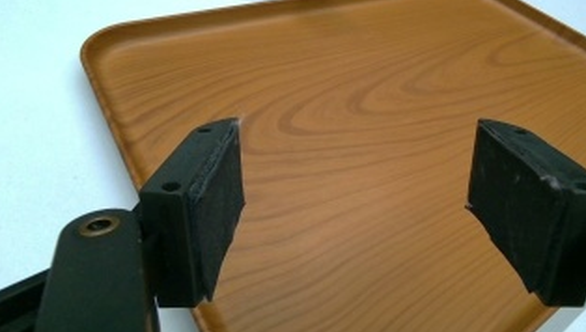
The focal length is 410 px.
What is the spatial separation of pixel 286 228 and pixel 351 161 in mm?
55

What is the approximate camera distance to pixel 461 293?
0.167m

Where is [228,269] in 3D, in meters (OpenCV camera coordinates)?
(-0.025, 0.041, 0.167)

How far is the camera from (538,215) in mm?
73

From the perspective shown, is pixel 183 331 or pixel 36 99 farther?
pixel 36 99

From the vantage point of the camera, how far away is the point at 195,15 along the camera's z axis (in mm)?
281

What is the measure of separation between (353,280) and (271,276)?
0.111 ft

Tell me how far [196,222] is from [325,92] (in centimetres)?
18.9

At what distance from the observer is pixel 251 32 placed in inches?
11.48

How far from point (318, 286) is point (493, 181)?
9.6 cm

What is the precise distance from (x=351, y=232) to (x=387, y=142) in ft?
0.218

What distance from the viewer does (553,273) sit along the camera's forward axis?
7.2 centimetres

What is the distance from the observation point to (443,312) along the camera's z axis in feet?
0.529

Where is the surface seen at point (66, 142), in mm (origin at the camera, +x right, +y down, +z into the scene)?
(-109, -12, 207)

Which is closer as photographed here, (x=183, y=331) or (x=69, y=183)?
(x=183, y=331)

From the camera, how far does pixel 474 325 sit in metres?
0.159

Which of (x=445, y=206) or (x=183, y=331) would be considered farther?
(x=445, y=206)

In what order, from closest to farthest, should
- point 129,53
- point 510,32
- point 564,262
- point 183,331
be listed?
point 564,262 → point 183,331 → point 129,53 → point 510,32

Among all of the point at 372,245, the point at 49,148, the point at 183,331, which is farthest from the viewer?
the point at 49,148

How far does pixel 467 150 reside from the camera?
0.752ft

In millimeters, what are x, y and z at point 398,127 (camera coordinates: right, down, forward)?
(63, -23, 237)

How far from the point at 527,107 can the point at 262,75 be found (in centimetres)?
18.3

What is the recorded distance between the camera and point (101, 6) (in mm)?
299
